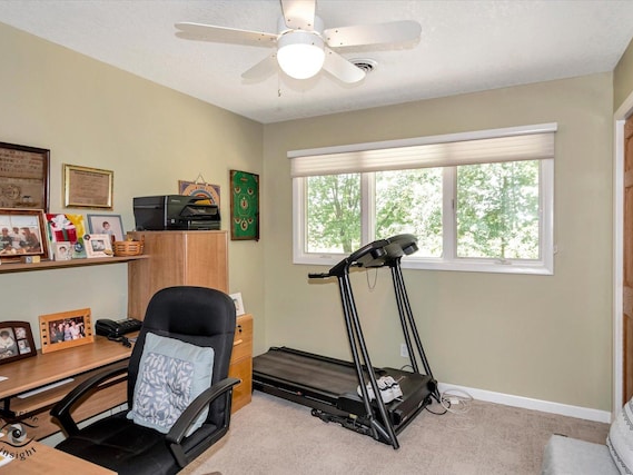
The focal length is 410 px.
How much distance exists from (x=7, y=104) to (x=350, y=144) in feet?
8.23

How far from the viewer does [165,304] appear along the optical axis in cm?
209

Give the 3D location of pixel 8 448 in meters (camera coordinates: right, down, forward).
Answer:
(-1.01, 0.70, 1.38)

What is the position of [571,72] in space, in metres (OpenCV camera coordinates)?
(1.81, -1.17, 2.81)

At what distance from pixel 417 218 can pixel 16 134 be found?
2.88 m

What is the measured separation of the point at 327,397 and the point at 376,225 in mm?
1583

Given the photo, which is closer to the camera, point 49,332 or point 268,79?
point 49,332

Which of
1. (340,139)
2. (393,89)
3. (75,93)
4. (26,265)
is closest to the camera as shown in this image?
(26,265)

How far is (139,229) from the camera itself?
2961mm

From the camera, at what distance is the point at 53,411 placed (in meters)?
1.81

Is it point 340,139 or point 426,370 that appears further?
point 340,139

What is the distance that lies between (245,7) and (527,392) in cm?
325

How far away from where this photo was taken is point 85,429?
185 cm

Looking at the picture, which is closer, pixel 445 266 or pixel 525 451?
pixel 525 451

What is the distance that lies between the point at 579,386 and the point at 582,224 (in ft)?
3.92

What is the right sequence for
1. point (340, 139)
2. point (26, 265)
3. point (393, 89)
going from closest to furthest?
point (26, 265), point (393, 89), point (340, 139)

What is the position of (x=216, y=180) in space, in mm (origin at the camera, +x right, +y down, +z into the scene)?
(-897, -511, 3687)

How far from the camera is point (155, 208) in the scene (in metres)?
2.82

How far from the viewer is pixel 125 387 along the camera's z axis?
8.99 ft

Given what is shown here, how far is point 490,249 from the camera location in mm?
3247

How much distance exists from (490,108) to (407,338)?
1.94m

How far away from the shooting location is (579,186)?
2.88 meters

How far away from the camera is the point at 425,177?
349 centimetres
